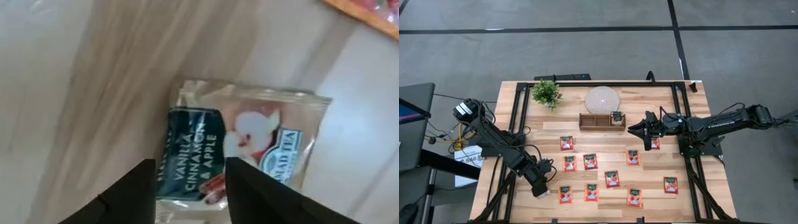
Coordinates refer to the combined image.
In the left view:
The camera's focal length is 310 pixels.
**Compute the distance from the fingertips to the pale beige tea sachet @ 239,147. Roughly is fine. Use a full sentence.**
From the end effector fingertips to the pale beige tea sachet @ 239,147 it is 41 mm.

